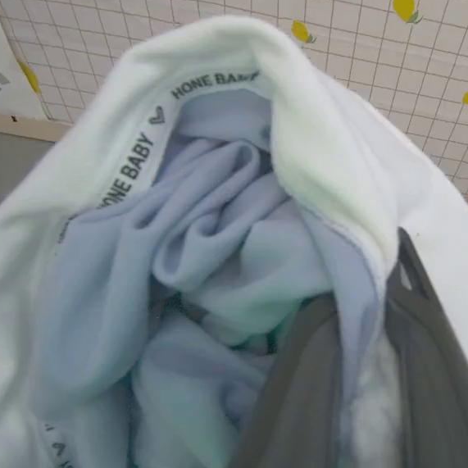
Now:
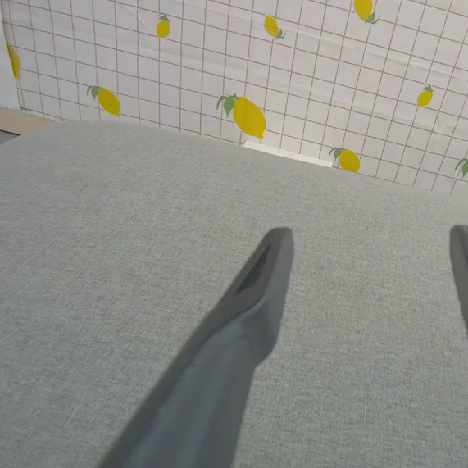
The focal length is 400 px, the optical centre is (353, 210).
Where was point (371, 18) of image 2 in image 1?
[413, 18]
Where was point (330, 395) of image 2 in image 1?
out of view
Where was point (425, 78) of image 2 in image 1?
out of view
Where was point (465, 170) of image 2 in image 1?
out of view
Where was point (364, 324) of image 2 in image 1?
out of view
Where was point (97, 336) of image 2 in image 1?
out of view
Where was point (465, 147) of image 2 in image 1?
out of view
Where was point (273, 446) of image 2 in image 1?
out of view
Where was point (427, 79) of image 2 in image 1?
out of view
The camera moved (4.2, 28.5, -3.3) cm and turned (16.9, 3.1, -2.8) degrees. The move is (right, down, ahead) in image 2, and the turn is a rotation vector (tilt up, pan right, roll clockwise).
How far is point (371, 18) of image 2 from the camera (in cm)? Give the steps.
Same point in image 1: (413, 18)
Lens distortion: small
Corrected for the turn = (413, 18) rotated by (-16.9, -3.1, 2.8) degrees = (392, 152)
Shift in y = 152 - 18 = 134 px
Pixels from centre = 152 - 210 = -58 px
Depth = (focal length × move down - pixels from centre × move ahead) / shift = (400 × 28.5 - (-58) × (-3.3)) / 134 = (11400 - 191.4) / 134 = 11208.6 / 134 = 83.6 cm
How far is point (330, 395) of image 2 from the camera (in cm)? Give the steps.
Same point in image 1: out of view, so can't triangulate
Depth by eye ≈ 22.1 cm
